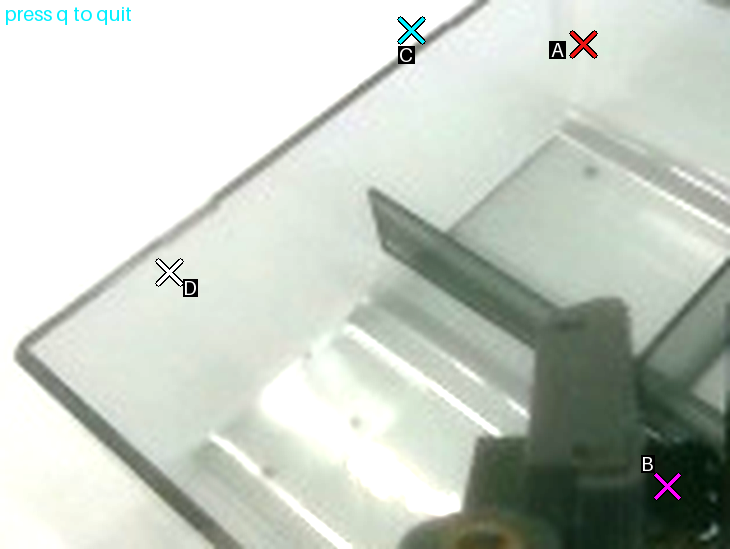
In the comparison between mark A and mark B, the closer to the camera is mark B.
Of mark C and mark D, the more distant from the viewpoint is mark C.
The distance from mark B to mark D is 9.4 centimeters.
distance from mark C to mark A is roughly 5.7 centimeters
